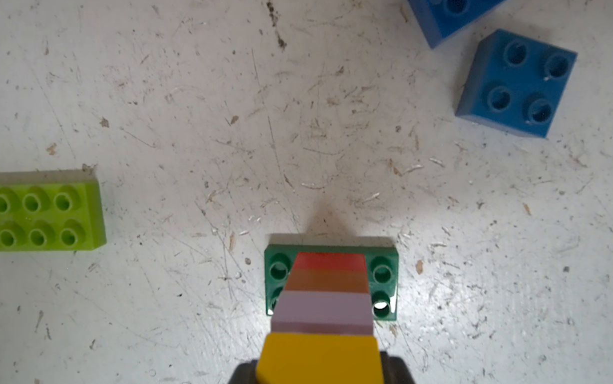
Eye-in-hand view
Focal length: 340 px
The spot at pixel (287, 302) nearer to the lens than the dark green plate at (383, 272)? Yes
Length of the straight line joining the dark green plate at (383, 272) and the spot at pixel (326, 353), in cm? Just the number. 8.3
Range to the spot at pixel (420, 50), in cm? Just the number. 15.4
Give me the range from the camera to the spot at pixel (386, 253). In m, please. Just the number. 0.159
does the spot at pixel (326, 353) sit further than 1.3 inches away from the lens Yes
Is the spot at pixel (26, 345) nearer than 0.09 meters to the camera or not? No
